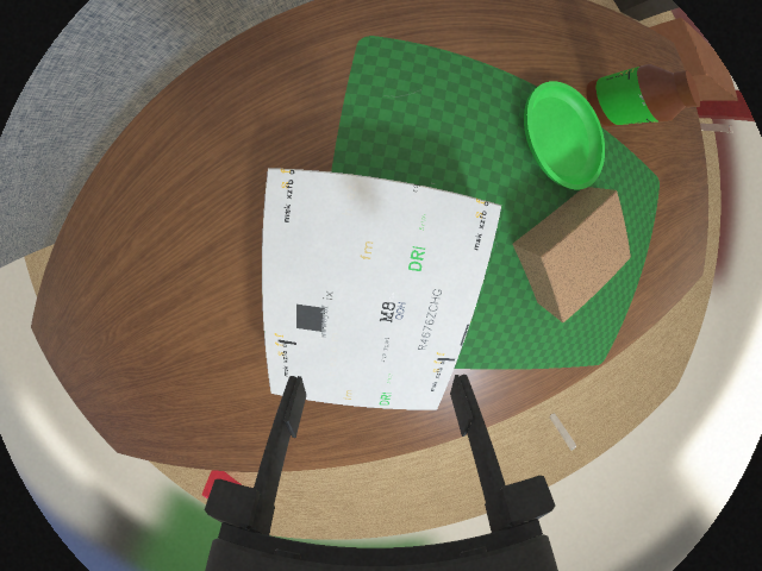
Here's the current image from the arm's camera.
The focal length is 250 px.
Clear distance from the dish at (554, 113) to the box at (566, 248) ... 5 millimeters
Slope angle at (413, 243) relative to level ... 0°
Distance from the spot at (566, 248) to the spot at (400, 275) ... 126 millimeters
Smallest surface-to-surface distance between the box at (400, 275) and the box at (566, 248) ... 44 millimeters
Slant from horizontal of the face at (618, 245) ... 0°
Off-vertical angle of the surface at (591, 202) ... 0°
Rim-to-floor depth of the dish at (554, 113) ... 12 millimeters
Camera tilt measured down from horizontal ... 69°
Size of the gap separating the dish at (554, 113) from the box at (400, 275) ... 65 millimeters
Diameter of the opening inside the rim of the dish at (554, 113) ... 89 millimeters
